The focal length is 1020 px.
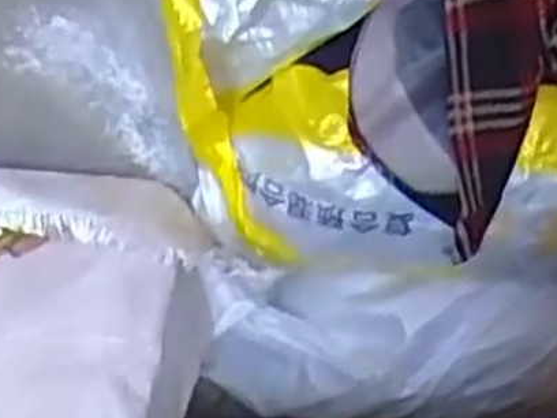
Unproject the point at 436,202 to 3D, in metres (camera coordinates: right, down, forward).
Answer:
(0.085, -0.003, 0.548)

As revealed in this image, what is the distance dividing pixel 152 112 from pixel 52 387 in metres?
0.178

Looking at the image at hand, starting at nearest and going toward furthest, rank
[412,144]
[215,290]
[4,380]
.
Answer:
1. [4,380]
2. [412,144]
3. [215,290]

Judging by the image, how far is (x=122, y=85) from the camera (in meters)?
0.574

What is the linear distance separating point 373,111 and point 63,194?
0.176m

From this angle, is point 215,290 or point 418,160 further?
point 215,290

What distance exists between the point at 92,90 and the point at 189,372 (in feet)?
0.545

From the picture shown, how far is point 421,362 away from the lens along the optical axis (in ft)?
2.091

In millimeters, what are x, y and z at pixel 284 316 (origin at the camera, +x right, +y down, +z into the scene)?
(4, 67, 645)

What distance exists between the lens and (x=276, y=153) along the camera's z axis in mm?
579

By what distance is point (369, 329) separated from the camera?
0.650 meters

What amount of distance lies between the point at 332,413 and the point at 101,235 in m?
0.217

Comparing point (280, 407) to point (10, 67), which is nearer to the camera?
point (10, 67)

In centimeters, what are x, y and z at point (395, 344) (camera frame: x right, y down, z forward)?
(7.3, 8.4, 64.1)

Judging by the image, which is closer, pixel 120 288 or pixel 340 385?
pixel 120 288

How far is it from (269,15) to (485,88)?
120 mm

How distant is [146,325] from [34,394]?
2.54 inches

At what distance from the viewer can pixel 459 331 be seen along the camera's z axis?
24.86 inches

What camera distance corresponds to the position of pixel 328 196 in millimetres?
570

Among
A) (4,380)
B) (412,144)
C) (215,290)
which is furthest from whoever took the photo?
(215,290)

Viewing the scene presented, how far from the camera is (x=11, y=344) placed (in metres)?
0.503

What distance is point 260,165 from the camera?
0.591 meters

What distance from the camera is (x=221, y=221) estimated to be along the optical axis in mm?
628
